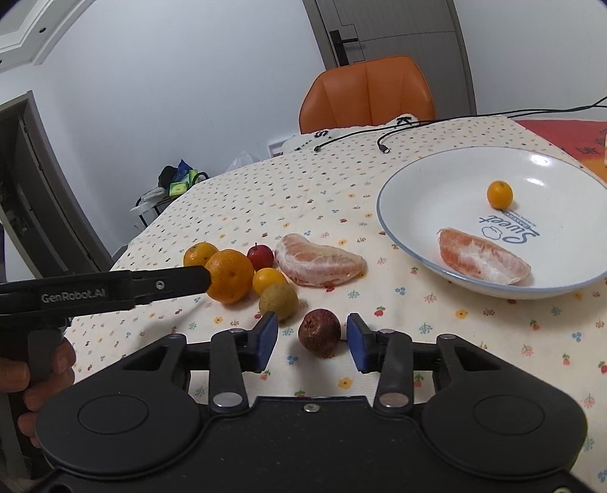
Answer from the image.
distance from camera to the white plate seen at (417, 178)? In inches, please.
About 9.6 inches.

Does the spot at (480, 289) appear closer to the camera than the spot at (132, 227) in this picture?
Yes.

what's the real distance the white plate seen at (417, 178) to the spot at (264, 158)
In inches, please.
About 67.0 inches.

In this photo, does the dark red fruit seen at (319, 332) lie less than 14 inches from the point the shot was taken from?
Yes.

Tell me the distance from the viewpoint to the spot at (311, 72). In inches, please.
About 57.5 inches.

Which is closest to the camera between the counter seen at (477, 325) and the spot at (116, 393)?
The spot at (116, 393).

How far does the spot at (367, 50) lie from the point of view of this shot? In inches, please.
About 52.4 inches.

